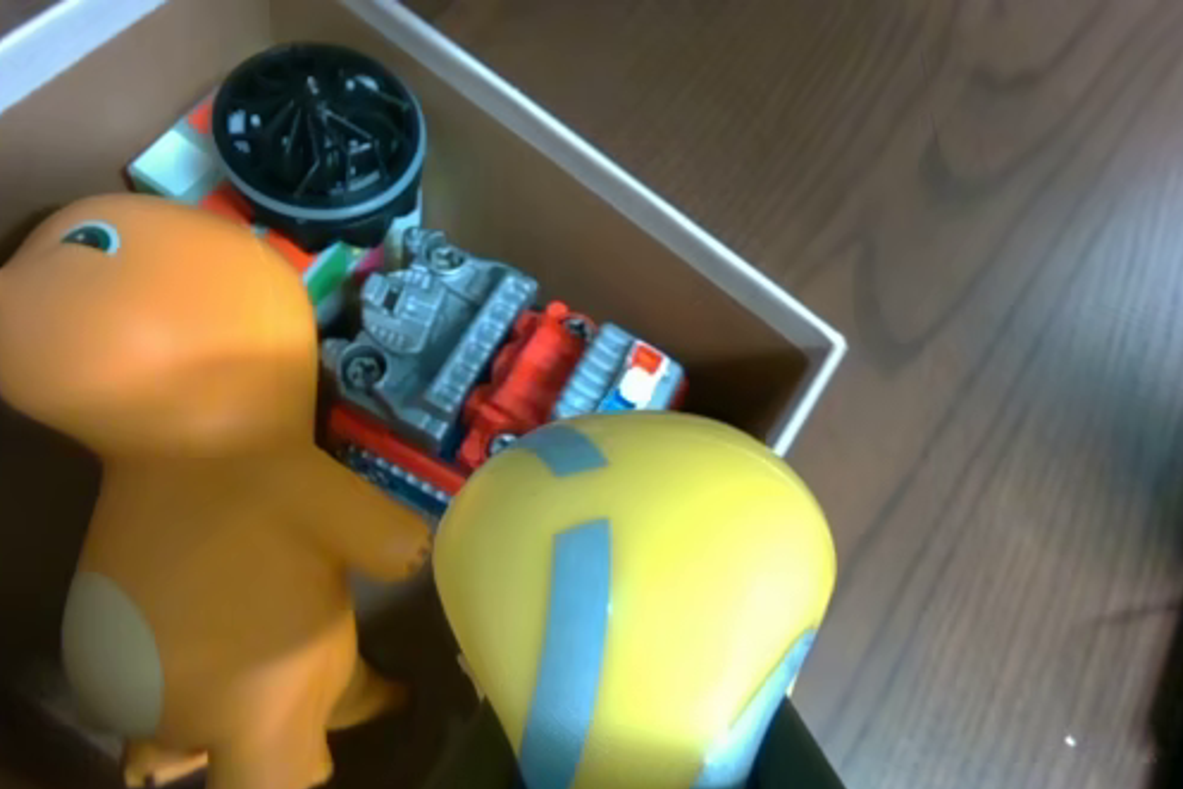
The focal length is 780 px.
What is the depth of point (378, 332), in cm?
20.8
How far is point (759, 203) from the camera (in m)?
0.331
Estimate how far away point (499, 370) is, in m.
0.210
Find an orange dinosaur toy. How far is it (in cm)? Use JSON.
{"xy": [144, 308], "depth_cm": 15.8}
